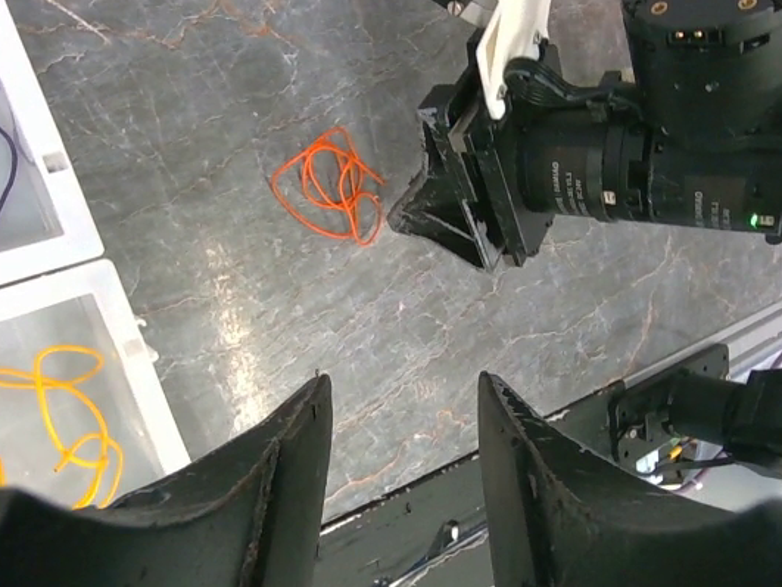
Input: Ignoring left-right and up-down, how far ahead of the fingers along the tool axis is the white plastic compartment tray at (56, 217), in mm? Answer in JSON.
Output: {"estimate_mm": 78}
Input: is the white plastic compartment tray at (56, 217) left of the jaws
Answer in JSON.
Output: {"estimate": true}
